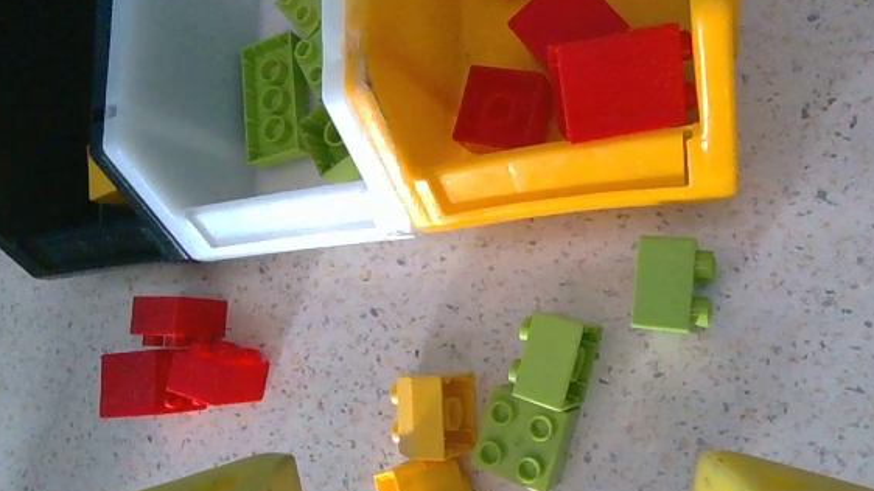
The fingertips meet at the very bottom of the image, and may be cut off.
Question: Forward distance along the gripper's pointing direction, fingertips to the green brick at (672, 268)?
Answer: about 4.4 in

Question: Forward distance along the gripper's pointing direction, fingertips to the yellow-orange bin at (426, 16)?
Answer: about 7.7 in

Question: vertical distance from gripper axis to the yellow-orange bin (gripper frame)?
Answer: up by 2.0 in

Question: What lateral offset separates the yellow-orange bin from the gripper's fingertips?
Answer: left by 1.0 in

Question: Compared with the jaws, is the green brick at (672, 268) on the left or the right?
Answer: right

